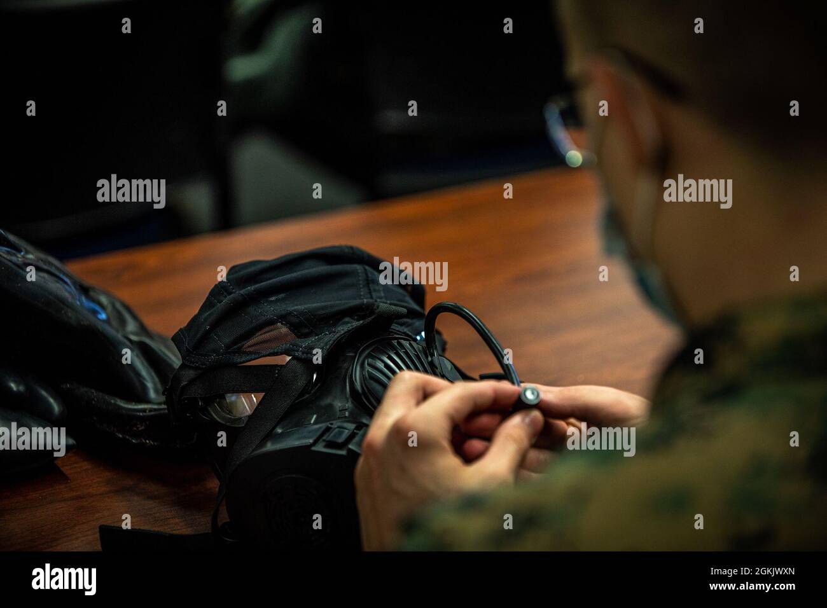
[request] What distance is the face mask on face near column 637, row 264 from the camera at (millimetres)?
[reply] about 832 mm
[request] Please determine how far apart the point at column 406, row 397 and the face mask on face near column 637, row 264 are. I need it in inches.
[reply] about 6.9 in
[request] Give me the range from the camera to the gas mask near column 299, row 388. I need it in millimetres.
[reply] about 966 mm
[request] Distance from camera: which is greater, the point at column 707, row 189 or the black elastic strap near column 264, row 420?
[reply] the black elastic strap near column 264, row 420
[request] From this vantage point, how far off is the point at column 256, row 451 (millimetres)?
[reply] about 916 mm
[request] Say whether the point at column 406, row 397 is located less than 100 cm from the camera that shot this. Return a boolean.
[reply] true
